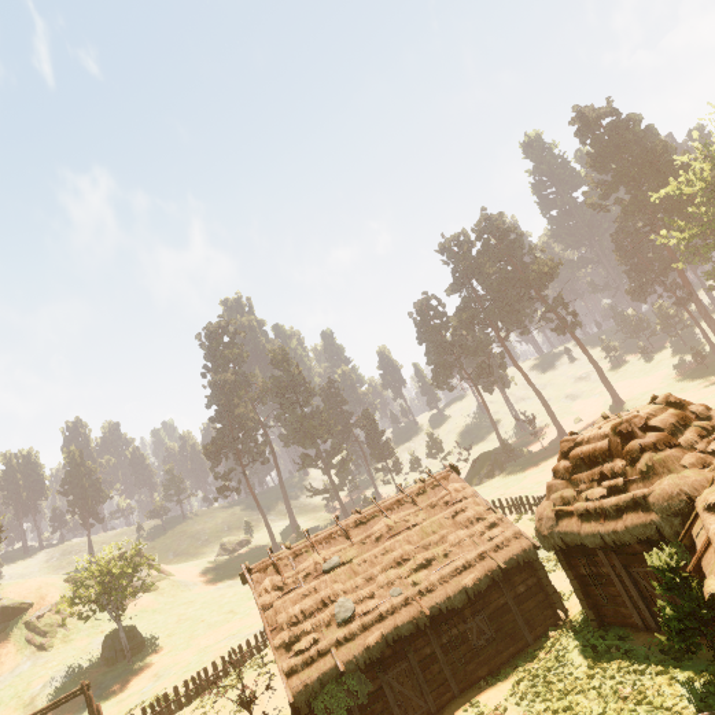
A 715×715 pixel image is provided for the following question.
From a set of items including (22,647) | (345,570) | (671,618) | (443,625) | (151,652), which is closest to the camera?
(671,618)

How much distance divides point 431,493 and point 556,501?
823cm

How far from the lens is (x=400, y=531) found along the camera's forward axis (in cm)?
2212

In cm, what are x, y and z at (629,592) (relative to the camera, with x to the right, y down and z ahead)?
(932, 809, 1532)

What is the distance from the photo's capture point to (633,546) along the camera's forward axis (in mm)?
14772

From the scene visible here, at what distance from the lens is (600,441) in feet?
53.1

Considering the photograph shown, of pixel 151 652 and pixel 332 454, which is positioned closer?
pixel 151 652

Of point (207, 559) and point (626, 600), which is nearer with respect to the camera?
point (626, 600)

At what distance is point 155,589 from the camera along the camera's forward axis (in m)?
55.3

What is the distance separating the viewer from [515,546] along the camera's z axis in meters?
20.6

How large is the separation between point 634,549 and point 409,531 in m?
10.0

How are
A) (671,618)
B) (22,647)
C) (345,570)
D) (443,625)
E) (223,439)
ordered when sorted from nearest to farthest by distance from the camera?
(671,618), (443,625), (345,570), (22,647), (223,439)

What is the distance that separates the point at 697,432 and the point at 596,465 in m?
3.28

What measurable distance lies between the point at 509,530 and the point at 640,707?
9503 millimetres

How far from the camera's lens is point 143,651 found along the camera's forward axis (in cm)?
4013

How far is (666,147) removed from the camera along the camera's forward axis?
5969 centimetres

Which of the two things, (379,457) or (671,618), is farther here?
(379,457)

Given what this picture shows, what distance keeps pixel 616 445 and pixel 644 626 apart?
6.08 metres

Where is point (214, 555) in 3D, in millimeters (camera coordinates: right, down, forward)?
(-25350, 35009, 76922)

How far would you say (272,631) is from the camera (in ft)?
60.9

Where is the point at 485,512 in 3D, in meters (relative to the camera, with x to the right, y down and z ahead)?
(6.45, 7.90, 22.46)

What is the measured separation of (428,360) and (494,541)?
56.3m

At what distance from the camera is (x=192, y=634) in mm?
41517
